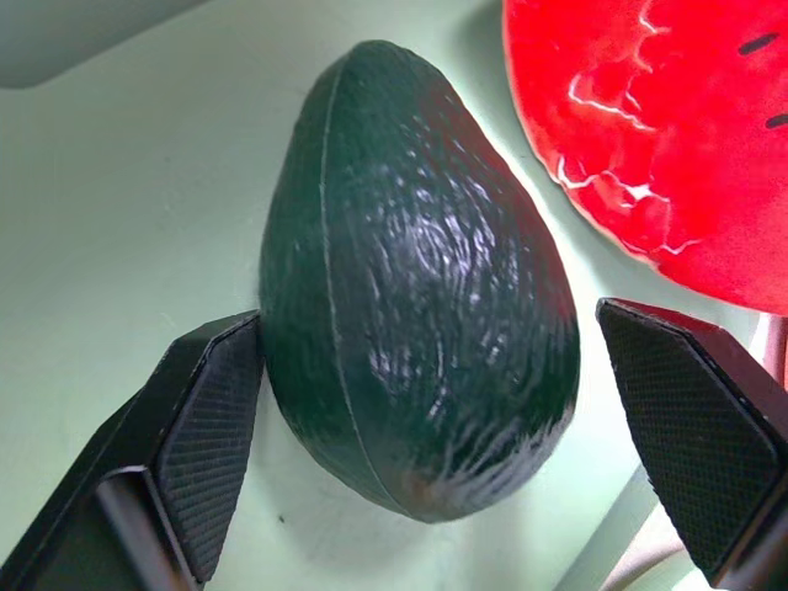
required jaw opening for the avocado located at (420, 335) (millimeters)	54
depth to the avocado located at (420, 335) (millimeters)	68
